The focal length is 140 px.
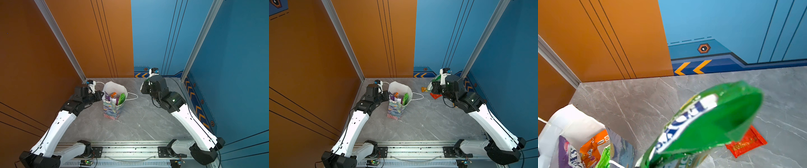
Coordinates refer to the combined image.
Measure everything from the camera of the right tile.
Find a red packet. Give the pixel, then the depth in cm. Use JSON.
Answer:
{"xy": [746, 143], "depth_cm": 46.0}

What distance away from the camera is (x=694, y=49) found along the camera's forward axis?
1.996ft

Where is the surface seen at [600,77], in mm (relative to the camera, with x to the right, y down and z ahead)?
(-422, -36, 778)

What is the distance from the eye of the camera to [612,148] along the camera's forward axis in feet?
0.868

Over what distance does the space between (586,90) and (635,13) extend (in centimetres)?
50.9

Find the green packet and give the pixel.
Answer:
(707, 123)

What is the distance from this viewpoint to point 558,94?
0.685m

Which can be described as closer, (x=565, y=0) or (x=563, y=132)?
(x=563, y=132)

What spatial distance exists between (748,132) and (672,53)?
0.372m

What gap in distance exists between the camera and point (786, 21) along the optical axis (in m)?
0.524

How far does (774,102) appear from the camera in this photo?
54.4 cm

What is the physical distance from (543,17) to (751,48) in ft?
2.722

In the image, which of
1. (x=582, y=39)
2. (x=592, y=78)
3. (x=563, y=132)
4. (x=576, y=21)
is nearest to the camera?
(x=563, y=132)

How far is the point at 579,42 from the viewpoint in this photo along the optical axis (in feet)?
1.979

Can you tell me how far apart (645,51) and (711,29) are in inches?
10.34

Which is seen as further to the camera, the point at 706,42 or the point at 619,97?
the point at 619,97

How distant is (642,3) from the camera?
48.7 cm

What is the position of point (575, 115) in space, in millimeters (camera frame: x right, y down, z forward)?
(-234, 70, 302)

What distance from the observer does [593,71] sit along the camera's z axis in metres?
0.741
